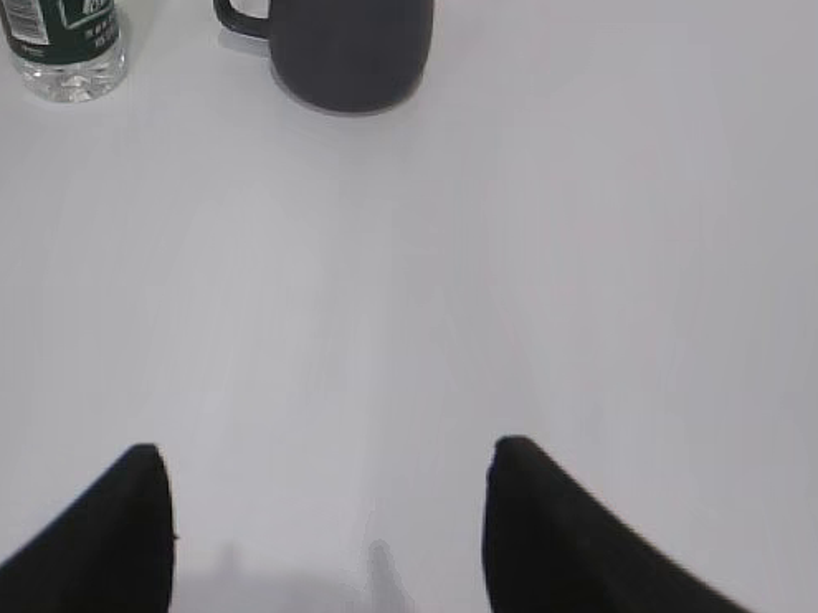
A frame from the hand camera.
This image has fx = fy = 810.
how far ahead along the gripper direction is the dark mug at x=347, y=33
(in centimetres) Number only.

32.6

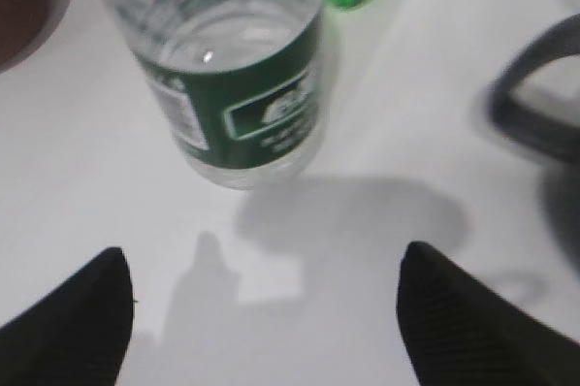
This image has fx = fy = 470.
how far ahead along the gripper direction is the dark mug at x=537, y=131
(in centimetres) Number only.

4.5

